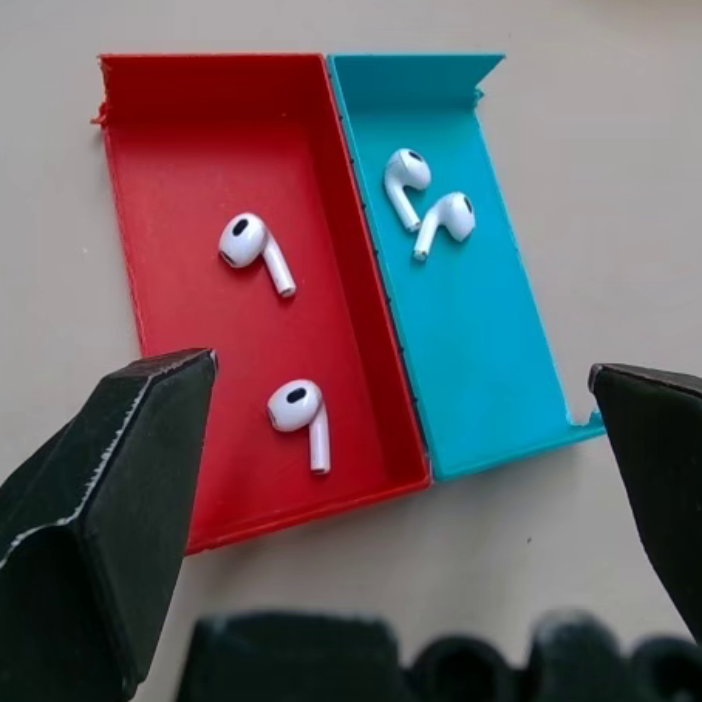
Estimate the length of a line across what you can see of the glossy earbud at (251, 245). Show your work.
Actual span ≈ 2.4 cm
Opposite edges: (224, 229), (287, 266)
Span in the image = √((287 - 224)² + (266 - 229)²) = 73 px
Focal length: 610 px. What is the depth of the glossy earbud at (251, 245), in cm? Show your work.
Distance from the camera = focal length · actual span / span in the image = 610 · 2.4 / 73 = 20.1 cm
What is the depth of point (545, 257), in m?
0.244
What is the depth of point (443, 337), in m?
0.222
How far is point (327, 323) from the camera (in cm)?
21.1
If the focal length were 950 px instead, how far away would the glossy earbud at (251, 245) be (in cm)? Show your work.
Distance from the camera = focal length · actual span / span in the image = 950 · 2.4 / 73 = 31.2 cm
